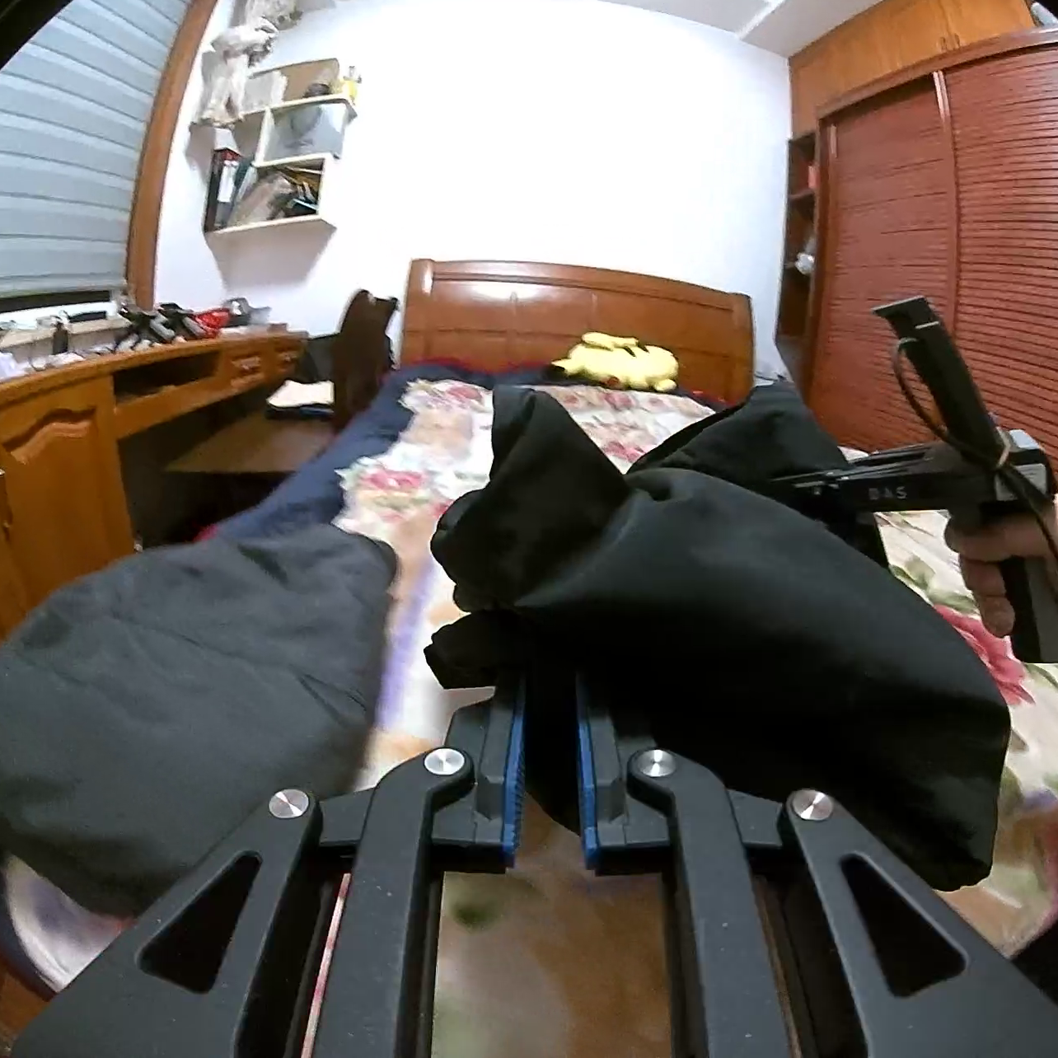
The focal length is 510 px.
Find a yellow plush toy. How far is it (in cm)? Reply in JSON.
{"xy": [619, 362], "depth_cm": 173.9}
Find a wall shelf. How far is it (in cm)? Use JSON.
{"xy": [269, 169], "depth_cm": 132.9}
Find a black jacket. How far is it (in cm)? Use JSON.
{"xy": [730, 614], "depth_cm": 9.0}
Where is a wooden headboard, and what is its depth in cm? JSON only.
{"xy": [573, 317], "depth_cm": 183.2}
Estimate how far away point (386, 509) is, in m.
0.656
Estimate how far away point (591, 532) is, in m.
0.101
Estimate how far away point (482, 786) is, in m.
0.073
